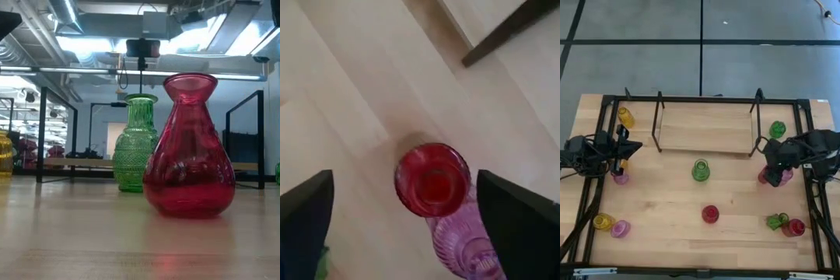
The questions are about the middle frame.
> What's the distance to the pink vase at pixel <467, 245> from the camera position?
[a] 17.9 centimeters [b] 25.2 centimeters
a
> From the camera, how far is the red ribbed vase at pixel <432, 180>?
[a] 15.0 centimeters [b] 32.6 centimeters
a
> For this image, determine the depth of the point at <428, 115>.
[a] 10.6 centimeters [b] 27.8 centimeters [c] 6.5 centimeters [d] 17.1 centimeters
b
